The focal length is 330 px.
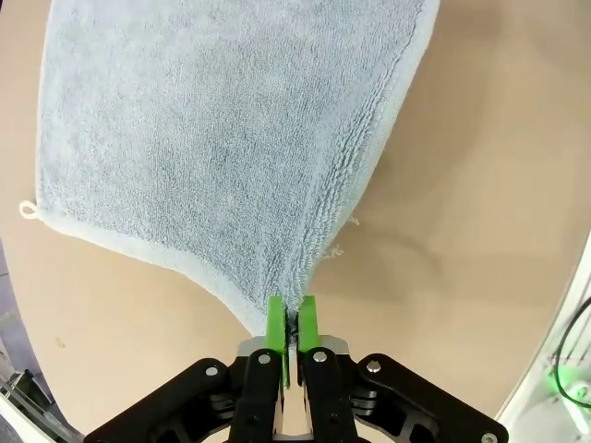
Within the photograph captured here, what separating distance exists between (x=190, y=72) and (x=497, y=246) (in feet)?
0.740

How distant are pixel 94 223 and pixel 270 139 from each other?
7.02 inches

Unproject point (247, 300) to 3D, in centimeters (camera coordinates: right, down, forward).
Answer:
(-3.3, 5.1, 23.0)

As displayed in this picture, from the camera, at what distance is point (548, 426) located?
0.296 meters

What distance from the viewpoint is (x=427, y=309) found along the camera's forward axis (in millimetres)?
206

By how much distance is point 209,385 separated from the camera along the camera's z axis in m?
0.092

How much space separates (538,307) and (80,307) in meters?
0.419

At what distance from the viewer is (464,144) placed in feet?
0.558

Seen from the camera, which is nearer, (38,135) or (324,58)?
(324,58)

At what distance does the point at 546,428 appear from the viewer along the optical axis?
0.973ft

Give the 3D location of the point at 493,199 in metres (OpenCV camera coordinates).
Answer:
(0.119, -0.017, 0.175)

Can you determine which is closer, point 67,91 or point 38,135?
point 67,91

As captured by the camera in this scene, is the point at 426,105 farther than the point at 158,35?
No

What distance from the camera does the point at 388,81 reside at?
0.517 ft

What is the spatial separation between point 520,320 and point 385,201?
132mm

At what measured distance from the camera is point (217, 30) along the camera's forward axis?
18.3 cm

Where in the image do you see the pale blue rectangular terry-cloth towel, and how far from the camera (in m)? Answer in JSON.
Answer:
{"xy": [223, 138], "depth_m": 0.203}

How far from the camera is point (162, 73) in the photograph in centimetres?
20.0
